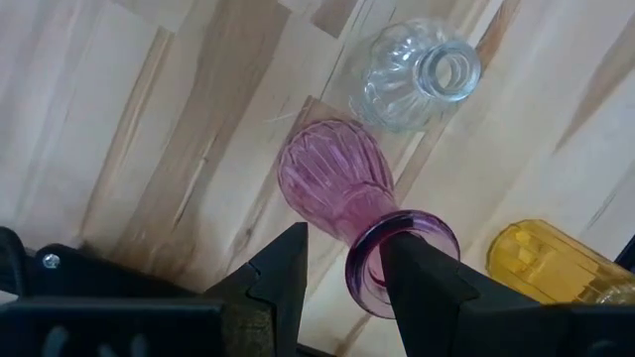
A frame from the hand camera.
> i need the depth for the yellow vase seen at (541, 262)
That's 22.9cm.
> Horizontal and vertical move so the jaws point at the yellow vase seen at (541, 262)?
14.9cm right and 7.8cm down, then it's aligned.
